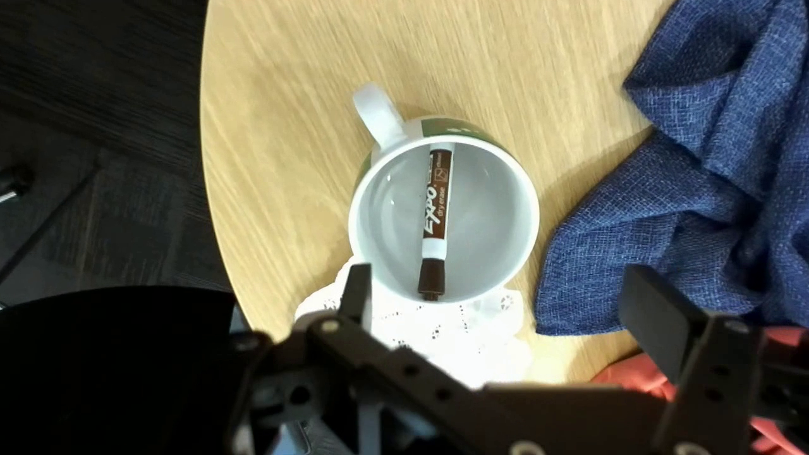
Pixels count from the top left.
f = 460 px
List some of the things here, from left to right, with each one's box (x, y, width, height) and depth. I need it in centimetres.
white lace doily: [295, 258, 235, 130]; 41.6 cm
white mug: [348, 83, 192, 221]; 34.3 cm
brown dry erase marker: [418, 143, 37, 158]; 29.4 cm
blue cloth: [535, 0, 274, 335]; 36.4 cm

